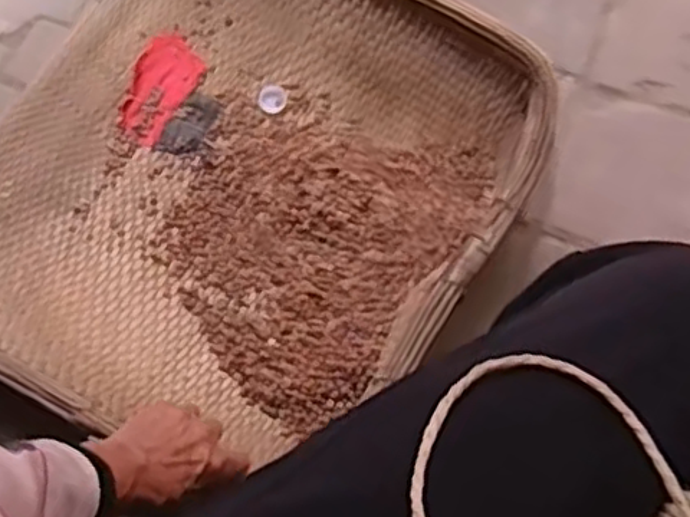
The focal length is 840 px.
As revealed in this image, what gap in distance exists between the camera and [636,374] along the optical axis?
16.62 inches

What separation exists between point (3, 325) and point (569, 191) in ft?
2.20

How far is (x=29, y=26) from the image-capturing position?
3.333ft

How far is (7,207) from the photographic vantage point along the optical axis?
0.91m

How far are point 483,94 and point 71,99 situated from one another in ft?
1.56

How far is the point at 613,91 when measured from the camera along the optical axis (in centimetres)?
109.0

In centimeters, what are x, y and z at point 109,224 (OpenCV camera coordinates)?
(-26.7, -3.8, 92.4)

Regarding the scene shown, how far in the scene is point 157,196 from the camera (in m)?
0.94

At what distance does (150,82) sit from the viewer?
0.98 metres

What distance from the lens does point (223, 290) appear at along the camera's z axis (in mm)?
910

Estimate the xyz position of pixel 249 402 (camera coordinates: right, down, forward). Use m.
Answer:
(-0.099, 0.143, 0.852)

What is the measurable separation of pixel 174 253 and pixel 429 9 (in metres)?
0.39

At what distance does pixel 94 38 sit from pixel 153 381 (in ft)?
1.44

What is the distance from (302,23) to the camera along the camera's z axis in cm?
99.7

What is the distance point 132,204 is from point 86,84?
6.58 inches

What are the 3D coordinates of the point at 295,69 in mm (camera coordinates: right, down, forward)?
(-62, -229, 1005)

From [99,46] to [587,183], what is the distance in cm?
61.0

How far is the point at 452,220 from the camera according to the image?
3.134 ft
